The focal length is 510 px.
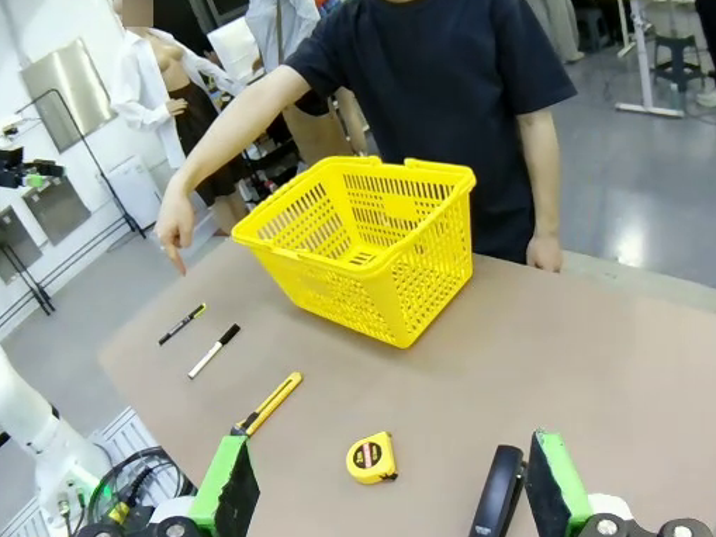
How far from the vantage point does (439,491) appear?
21.74 inches

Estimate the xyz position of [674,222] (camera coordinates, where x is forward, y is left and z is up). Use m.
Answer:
(2.096, -1.496, 0.232)

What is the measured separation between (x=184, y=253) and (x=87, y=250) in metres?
1.226

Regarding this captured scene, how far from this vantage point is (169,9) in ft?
11.111

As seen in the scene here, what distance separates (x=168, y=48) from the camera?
7.313 ft

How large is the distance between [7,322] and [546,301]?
4.186m

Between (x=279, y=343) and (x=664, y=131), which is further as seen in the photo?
(x=664, y=131)

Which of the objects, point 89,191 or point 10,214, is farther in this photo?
point 89,191

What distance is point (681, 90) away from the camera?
3.007 metres

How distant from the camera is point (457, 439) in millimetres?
601

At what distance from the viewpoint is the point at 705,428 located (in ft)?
1.554

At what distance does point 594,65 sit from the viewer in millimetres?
3905

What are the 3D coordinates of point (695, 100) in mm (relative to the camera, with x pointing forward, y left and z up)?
(2927, -2368, 1226)

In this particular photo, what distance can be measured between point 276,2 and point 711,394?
6.956 feet

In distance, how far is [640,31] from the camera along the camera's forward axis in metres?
2.651

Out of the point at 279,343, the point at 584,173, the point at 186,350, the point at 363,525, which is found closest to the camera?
the point at 363,525

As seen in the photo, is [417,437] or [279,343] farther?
[279,343]

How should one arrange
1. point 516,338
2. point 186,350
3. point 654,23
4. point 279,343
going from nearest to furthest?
point 516,338 < point 279,343 < point 186,350 < point 654,23

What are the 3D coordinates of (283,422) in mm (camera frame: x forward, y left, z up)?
(727, 112, -227)

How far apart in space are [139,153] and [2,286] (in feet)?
5.292

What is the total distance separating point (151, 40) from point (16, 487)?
2389mm

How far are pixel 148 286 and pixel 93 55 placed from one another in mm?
2090

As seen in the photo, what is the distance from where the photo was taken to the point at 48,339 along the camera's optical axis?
3.182 metres
